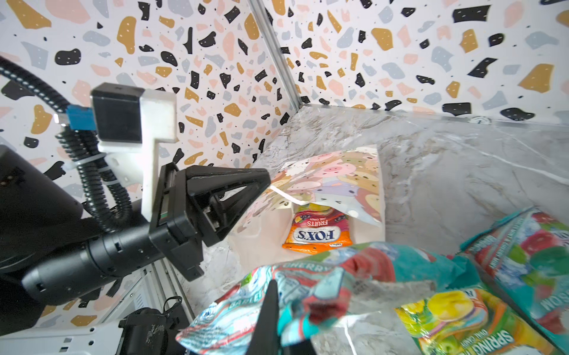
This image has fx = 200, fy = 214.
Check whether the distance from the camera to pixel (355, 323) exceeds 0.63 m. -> no
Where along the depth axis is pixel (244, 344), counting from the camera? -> 0.090 m
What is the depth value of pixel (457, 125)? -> 0.463 m
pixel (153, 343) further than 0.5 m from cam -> no
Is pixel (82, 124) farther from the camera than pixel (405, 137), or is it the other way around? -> pixel (405, 137)
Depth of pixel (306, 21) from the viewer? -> 0.577 m
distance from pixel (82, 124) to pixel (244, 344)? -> 0.157 m
